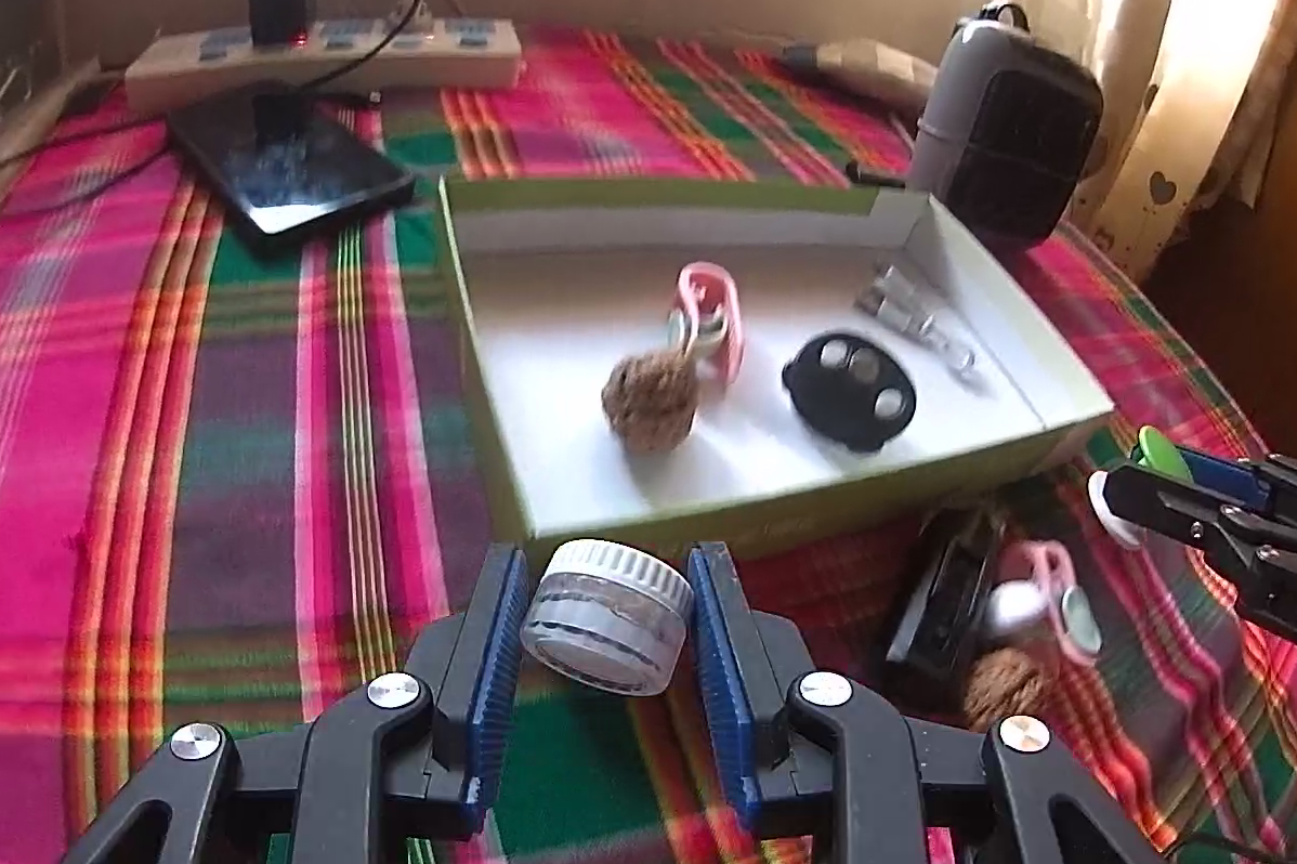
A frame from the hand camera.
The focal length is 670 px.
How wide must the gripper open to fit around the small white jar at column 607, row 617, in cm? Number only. 2.6
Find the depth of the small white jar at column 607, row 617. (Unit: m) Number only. 0.102
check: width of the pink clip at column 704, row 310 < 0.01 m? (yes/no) No.
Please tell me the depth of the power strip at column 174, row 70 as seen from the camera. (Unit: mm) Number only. 304
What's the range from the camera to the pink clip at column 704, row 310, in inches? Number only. 9.4
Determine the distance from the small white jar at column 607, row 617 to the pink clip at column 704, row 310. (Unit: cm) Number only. 15.6
